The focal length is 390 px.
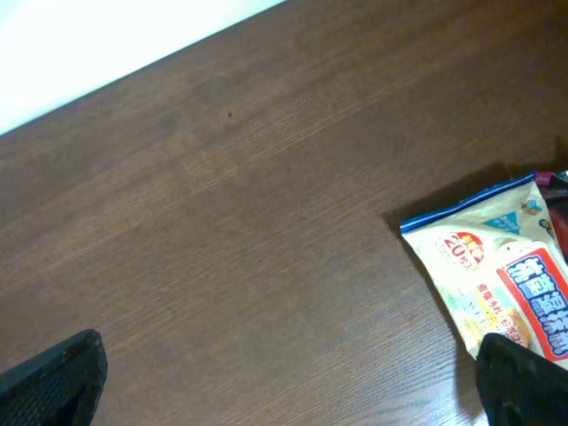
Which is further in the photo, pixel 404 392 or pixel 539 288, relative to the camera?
pixel 404 392

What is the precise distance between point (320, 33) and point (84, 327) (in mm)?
382

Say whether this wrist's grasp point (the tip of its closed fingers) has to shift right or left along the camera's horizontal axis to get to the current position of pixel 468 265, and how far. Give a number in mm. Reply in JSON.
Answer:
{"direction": "right", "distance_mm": 164}

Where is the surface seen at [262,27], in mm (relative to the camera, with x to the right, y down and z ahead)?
(-24, -202, 417)

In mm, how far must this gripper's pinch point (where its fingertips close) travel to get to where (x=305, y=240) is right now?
281

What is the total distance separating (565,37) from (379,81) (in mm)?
217

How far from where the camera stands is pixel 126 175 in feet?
1.268

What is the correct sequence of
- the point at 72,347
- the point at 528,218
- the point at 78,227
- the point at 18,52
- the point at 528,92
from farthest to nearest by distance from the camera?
1. the point at 528,92
2. the point at 78,227
3. the point at 528,218
4. the point at 18,52
5. the point at 72,347

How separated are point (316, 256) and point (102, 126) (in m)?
0.256

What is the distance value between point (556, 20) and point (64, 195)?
0.560 meters

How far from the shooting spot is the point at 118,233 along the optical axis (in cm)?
37.6

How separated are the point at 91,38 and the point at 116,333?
27.0 cm

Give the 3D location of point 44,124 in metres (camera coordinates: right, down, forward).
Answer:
(-0.247, -0.091, 0.396)

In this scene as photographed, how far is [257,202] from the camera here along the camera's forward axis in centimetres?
38.2

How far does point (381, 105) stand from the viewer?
0.401 m

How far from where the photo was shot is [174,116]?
39.8 centimetres

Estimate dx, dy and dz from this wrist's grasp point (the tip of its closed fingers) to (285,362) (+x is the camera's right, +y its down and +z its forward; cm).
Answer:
(0.1, 10.4, 25.9)

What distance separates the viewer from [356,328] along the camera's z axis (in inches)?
14.16

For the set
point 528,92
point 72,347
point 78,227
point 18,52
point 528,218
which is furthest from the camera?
point 528,92

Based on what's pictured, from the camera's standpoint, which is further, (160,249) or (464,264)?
(160,249)

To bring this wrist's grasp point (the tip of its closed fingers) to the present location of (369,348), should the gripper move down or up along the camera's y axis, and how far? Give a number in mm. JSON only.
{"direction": "down", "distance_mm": 92}

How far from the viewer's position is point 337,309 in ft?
1.190

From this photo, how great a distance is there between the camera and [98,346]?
0.094 meters

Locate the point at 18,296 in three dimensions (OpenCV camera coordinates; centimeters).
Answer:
(-25.2, 7.9, 36.5)

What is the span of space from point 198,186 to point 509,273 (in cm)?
29.8

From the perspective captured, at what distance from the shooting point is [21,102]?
1.210 ft

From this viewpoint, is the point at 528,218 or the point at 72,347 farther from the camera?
the point at 528,218
